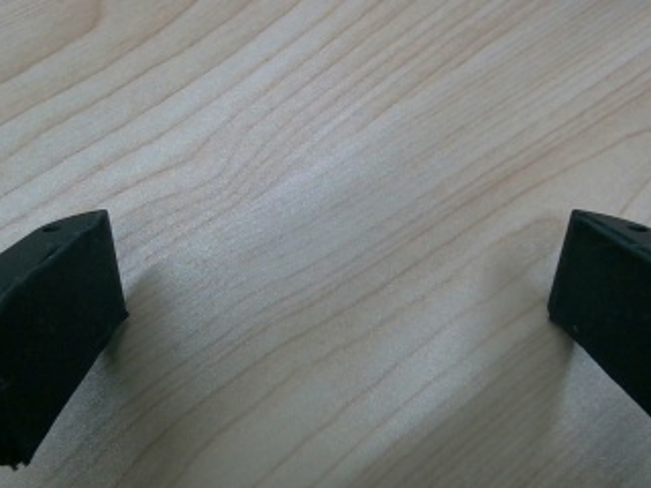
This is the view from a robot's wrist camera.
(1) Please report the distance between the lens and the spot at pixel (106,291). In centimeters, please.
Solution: 7.7 cm
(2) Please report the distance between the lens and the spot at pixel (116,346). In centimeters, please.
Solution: 9.2 cm
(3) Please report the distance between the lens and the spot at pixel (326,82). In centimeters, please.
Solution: 11.8 cm
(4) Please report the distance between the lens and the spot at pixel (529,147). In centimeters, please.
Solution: 11.3 cm
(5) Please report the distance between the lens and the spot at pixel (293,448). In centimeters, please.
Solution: 8.7 cm
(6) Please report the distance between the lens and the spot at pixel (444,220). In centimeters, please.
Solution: 10.5 cm
